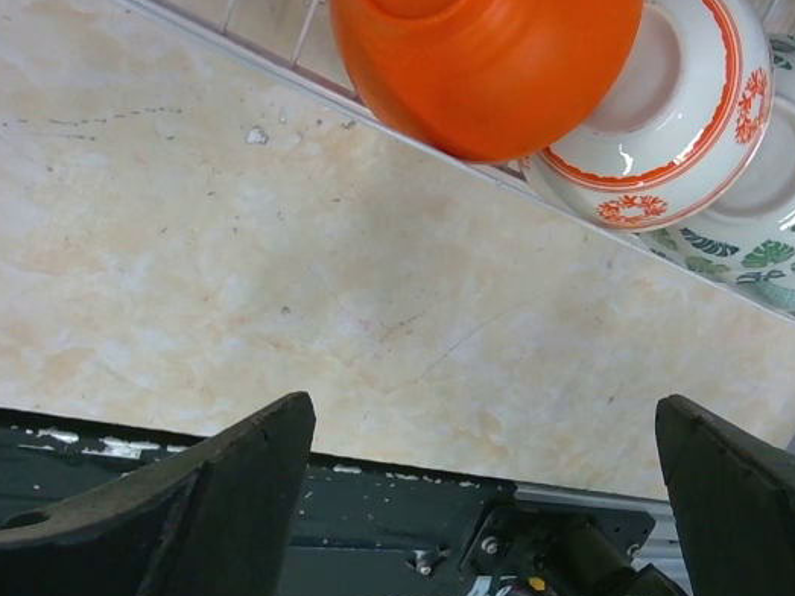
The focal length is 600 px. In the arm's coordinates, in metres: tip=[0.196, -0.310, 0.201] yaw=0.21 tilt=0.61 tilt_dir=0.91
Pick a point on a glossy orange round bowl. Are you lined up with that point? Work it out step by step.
Glossy orange round bowl: at (482, 58)
Spot straight below the gripper: (309, 209)
Offset right in the image ≈ 0.032 m
Offset up in the image ≈ 0.075 m
Image right, in the arm's axes = (cos(yaw), sin(yaw)) = (cos(0.21), sin(0.21)) = (0.978, 0.208)
Image up, in the arm's axes = (-sin(yaw), cos(yaw)) = (-0.208, 0.978)
Move = offset right · image right + offset up · image up = 0.032 · (0.978, 0.208) + 0.075 · (-0.208, 0.978) = (0.016, 0.080) m
New position = tip + move = (0.196, -0.310) + (0.016, 0.080) = (0.212, -0.230) m
Distance to move = √(0.016² + 0.080²) = 0.082 m
Lined up (within 0.02 m)? 0.082 ≥ 0.02, so no
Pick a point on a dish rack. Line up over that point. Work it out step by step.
Dish rack: at (260, 12)
Spot straight below the gripper: (309, 209)
Offset right in the image ≈ -0.009 m
Offset up in the image ≈ 0.089 m
Image right, in the arm's axes = (cos(yaw), sin(yaw)) = (cos(0.21), sin(0.21)) = (0.978, 0.208)
Image up, in the arm's axes = (-sin(yaw), cos(yaw)) = (-0.208, 0.978)
Move = offset right · image right + offset up · image up = -0.009 · (0.978, 0.208) + 0.089 · (-0.208, 0.978) = (-0.027, 0.085) m
New position = tip + move = (0.196, -0.310) + (-0.027, 0.085) = (0.169, -0.225) m
Distance to move = √((-0.027)² + 0.085²) = 0.089 m
Lined up before the move (within 0.02 m)? 0.089 ≥ 0.02, so no
